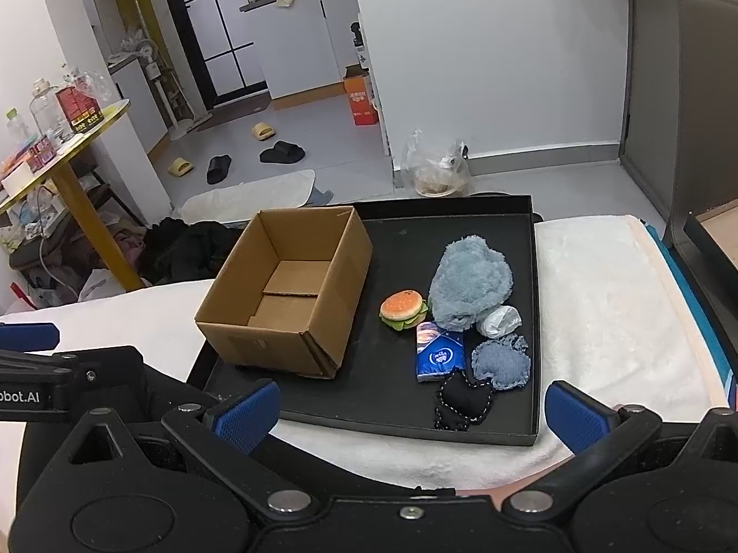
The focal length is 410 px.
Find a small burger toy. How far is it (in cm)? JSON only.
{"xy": [403, 309], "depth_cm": 45.3}
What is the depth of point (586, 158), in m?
1.425
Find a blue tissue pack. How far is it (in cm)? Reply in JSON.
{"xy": [439, 353], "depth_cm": 42.4}
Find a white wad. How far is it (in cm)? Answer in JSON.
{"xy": [500, 321], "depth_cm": 41.7}
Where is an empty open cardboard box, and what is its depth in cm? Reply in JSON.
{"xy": [284, 295], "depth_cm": 53.5}
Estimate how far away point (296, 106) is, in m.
2.307
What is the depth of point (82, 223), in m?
0.908
